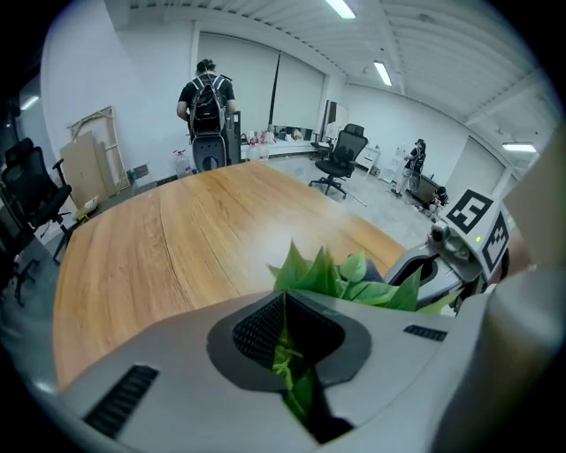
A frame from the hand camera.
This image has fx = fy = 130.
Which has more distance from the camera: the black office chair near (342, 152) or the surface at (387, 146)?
the surface at (387, 146)
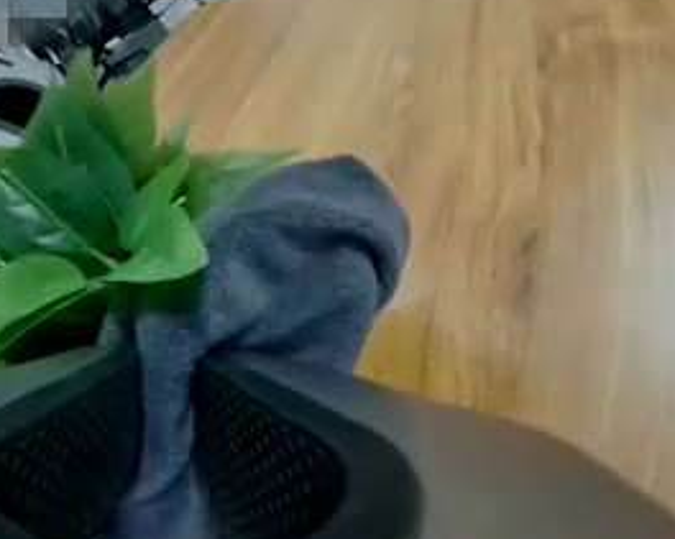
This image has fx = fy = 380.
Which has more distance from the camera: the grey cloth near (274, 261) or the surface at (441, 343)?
the surface at (441, 343)
